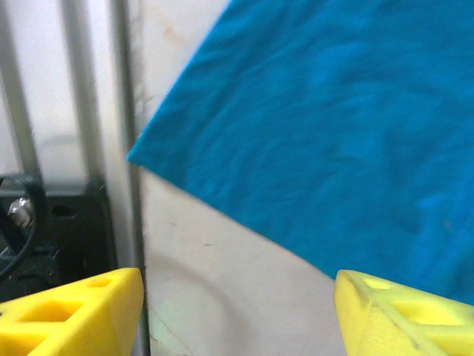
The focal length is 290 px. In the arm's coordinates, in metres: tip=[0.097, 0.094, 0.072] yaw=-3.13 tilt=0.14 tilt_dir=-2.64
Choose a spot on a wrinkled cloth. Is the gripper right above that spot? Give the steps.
Wrinkled cloth: pixel (316, 120)
Where the gripper would land: (225, 198)
Gap right in the image ~ 0.043 m
Gap up in the image ~ 0.038 m
Image right, in the arm's axes = (cos(yaw), sin(yaw)) = (cos(-3.13), sin(-3.13)) = (-1.000, -0.012)
Image up, in the arm's axes = (-sin(yaw), cos(yaw)) = (0.012, -1.000)
Move = gap right * image right + gap up * image up = 0.043 * (-1.000, -0.012) + 0.038 * (0.012, -1.000) = (-0.043, -0.039) m
Target = tip + move = (0.097, 0.094) + (-0.043, -0.039) = (0.054, 0.055) m
Length of the move = sqrt((-0.043)**2 + (-0.039)**2) = 0.058 m
Lined up (within 0.02 m)? 0.058 >= 0.02, so no
